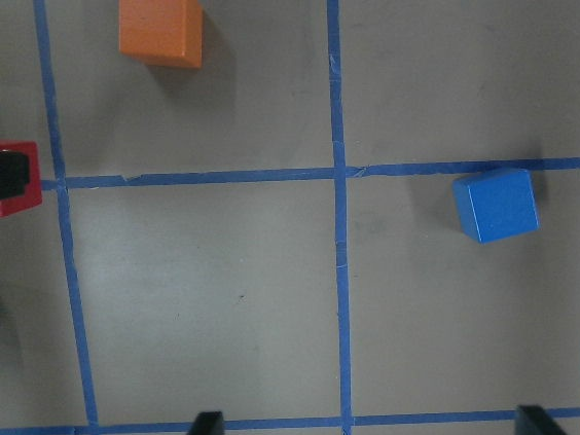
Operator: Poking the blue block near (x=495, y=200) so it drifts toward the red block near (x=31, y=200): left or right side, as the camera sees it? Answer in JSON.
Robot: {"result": "right"}
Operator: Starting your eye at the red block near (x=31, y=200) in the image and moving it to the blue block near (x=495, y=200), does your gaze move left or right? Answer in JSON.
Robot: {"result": "right"}
